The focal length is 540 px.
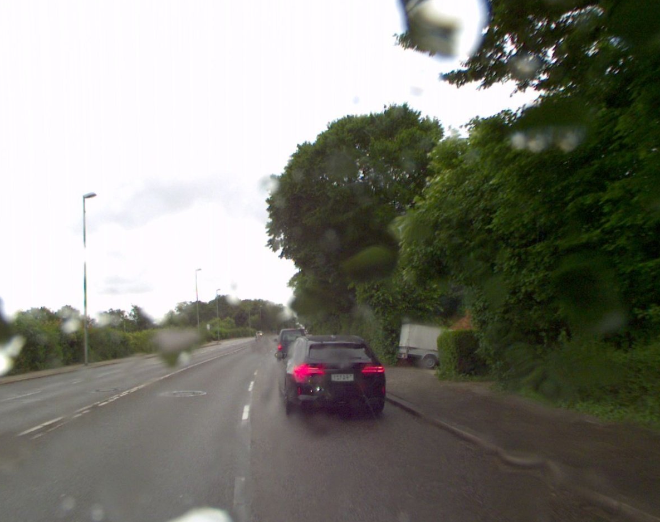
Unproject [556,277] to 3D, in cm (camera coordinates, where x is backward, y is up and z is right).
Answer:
(-983, -33, 382)

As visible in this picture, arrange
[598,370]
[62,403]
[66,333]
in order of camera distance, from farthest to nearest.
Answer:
[66,333], [62,403], [598,370]

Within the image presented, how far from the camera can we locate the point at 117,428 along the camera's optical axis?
8.31 m

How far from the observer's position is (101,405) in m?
11.2

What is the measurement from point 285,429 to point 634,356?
518 cm

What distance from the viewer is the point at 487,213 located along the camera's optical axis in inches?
446

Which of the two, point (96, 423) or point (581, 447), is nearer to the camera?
point (581, 447)

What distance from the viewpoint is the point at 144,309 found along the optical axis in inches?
2467

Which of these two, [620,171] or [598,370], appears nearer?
[620,171]

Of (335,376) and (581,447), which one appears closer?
(581,447)

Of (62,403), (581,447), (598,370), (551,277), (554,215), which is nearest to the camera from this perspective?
(581,447)

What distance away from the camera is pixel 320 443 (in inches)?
285

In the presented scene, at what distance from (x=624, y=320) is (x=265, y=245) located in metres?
25.5

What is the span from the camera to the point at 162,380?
1722 cm

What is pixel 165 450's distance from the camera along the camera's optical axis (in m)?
6.69

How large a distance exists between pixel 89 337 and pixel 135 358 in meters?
4.22

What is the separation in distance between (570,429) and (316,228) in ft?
78.2

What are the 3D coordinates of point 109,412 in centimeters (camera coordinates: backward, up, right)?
(-1010, -298, -443)

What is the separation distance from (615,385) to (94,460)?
24.2 feet

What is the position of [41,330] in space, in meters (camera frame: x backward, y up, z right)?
(-27.02, -3.59, -15.41)

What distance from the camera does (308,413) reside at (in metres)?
9.00

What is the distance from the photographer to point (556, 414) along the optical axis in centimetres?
854

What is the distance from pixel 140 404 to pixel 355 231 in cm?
1742
